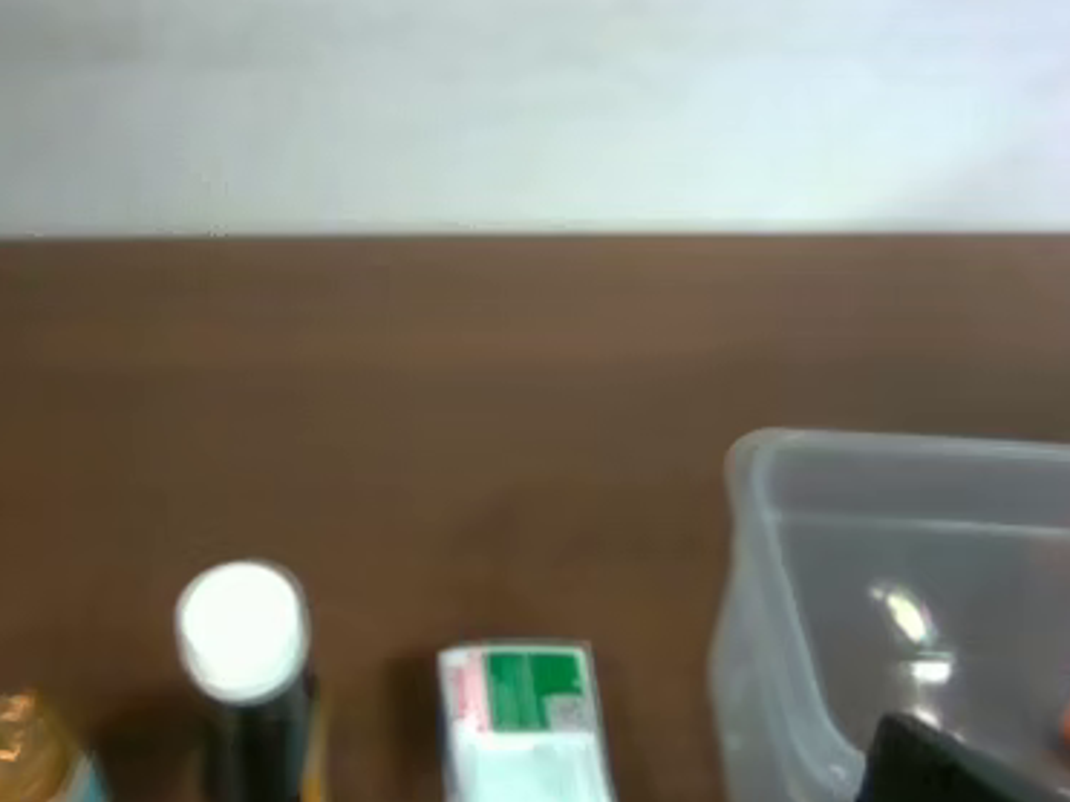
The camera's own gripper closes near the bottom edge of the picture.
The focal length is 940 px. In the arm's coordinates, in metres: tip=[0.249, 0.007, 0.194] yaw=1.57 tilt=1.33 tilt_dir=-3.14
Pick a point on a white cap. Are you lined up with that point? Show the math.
White cap: pixel (243, 621)
Going straight down, the gripper lands: below the picture
Gap right in the picture ≈ -0.042 m
Gap up in the picture ≈ 0.097 m
Picture right, in the arm's axes = (cos(yaw), sin(yaw)) = (cos(1.57), sin(1.57)) = (0.001, 1.000)
Picture up, in the arm's axes = (-sin(yaw), cos(yaw)) = (-1.000, 0.001)
Move = gap right * picture right + gap up * picture up = -0.042 * (0.001, 1.000) + 0.097 * (-1.000, 0.001) = (-0.097, -0.042) m
Target = tip + move = (0.249, 0.007) + (-0.097, -0.042) = (0.152, -0.035) m
Length of the move = sqrt((-0.097)^2 + (-0.042)^2) = 0.106 m
Lined up (within 0.02 m)? 0.106 >= 0.02, so no
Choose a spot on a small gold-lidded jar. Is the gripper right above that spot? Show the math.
Small gold-lidded jar: pixel (18, 765)
Going straight down, the gripper lands: below the picture
Gap right in the picture ≈ -0.112 m
Gap up in the picture ≈ 0.090 m
Picture right, in the arm's axes = (cos(yaw), sin(yaw)) = (cos(1.57), sin(1.57)) = (0.001, 1.000)
Picture up, in the arm's axes = (-sin(yaw), cos(yaw)) = (-1.000, 0.001)
Move = gap right * picture right + gap up * picture up = -0.112 * (0.001, 1.000) + 0.090 * (-1.000, 0.001) = (-0.090, -0.112) m
Target = tip + move = (0.249, 0.007) + (-0.090, -0.112) = (0.159, -0.105) m
Length of the move = sqrt((-0.090)^2 + (-0.112)^2) = 0.144 m
Lined up (within 0.02 m)? 0.144 >= 0.02, so no
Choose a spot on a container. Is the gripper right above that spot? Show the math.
Container: pixel (961, 566)
Going straight down, the gripper lands: below the picture
Gap right in the picture ≈ 0.194 m
Gap up in the picture ≈ 0.175 m
Picture right, in the arm's axes = (cos(yaw), sin(yaw)) = (cos(1.57), sin(1.57)) = (0.001, 1.000)
Picture up, in the arm's axes = (-sin(yaw), cos(yaw)) = (-1.000, 0.001)
Move = gap right * picture right + gap up * picture up = 0.194 * (0.001, 1.000) + 0.175 * (-1.000, 0.001) = (-0.175, 0.194) m
Target = tip + move = (0.249, 0.007) + (-0.175, 0.194) = (0.074, 0.201) m
Length of the move = sqrt((-0.175)^2 + 0.194^2) = 0.261 m
Lined up (within 0.02 m)? 0.261 >= 0.02, so no
